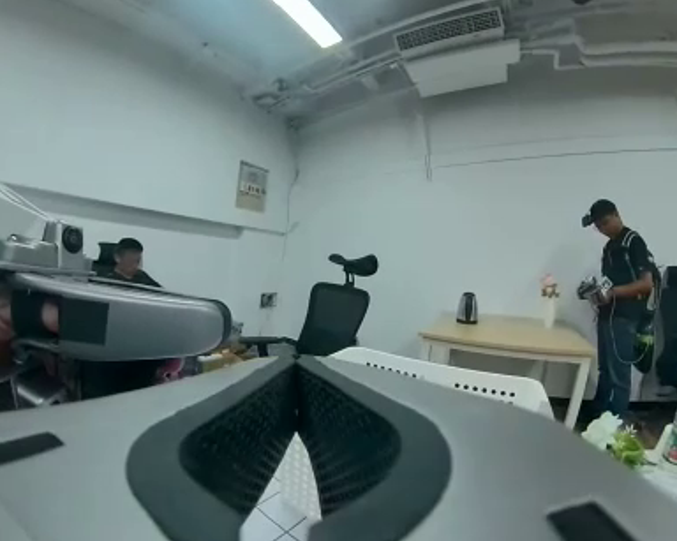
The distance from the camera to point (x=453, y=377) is 0.47 m.
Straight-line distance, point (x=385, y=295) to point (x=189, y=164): 2.47 m.
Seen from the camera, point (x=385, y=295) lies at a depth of 2.88 m.
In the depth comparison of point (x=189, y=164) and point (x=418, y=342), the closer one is point (x=189, y=164).
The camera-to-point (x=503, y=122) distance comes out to 2.21 m.
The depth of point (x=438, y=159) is 2.57 m.
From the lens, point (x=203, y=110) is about 2.28 m away.
